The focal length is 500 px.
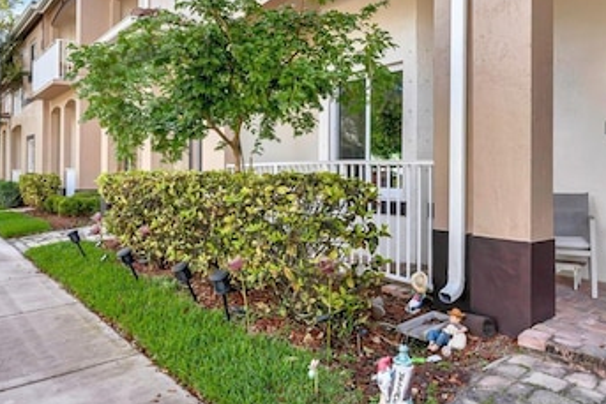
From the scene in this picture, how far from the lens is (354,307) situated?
3.85m

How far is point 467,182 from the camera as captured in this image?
405 centimetres

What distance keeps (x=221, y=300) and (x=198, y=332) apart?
891 millimetres

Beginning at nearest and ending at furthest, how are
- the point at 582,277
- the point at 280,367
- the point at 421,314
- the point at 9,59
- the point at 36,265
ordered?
the point at 280,367 → the point at 421,314 → the point at 582,277 → the point at 36,265 → the point at 9,59

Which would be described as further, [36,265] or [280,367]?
[36,265]

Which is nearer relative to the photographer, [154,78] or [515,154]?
[515,154]

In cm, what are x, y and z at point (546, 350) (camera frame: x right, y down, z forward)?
(169, 102, 345)

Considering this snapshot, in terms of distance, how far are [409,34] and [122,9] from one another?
1170 cm

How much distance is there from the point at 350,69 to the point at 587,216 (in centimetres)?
291

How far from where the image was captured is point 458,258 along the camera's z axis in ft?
13.4

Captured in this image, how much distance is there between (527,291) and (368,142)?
334 cm

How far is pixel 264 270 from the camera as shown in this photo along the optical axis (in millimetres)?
4300

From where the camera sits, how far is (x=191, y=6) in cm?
461

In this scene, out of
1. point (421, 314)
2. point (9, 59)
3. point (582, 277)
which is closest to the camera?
point (421, 314)

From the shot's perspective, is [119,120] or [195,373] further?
[119,120]

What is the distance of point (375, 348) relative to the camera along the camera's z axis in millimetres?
3821

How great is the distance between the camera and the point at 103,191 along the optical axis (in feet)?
25.8

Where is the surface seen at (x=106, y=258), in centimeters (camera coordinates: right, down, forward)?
(-275, 78, 716)

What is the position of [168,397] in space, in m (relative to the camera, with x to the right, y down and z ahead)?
(-0.86, 1.25, 3.32)

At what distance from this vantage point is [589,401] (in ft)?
9.50

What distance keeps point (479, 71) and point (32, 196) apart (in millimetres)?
14838

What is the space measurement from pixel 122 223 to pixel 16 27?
52.8 feet

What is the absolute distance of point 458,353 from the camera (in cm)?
365
